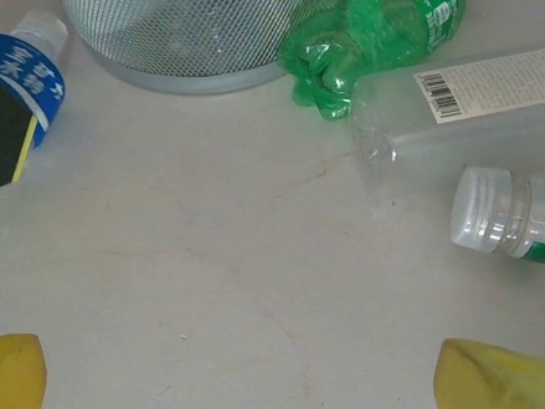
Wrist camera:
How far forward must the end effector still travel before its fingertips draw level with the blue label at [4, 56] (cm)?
Still 19.6 cm.
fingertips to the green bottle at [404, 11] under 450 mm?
Yes.
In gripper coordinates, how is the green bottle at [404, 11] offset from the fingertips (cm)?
Using the gripper's own axes, the move from the fingertips to the green bottle at [404, 11] is 9.3 cm to the right, 3.7 cm up and 22.3 cm forward.
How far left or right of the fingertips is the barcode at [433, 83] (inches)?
3.8 in to the right to line up with the barcode at [433, 83].
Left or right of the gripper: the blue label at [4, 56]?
The answer is left.
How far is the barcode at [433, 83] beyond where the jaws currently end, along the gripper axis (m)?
Roughly 0.171 m ahead of the tips.
